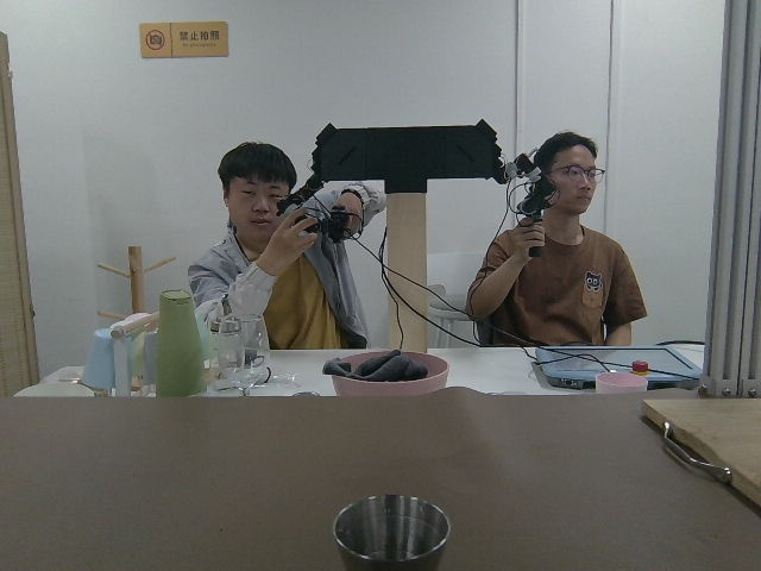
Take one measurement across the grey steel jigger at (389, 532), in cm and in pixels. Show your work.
True size ≈ 7.3 cm
Opposite edges: (334, 532), (448, 532)
Size in the image = 448 - 334 = 114 px
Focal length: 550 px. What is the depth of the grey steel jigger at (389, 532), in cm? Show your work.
Depth = focal length * true size / size in the image = 550 * 7.3 / 114 = 35.2 cm
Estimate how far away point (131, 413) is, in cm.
68.1
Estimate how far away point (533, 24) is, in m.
2.515
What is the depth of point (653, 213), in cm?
259.4
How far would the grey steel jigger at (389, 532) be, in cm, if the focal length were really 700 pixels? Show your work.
Depth = focal length * true size / size in the image = 700 * 7.3 / 114 = 44.8 cm
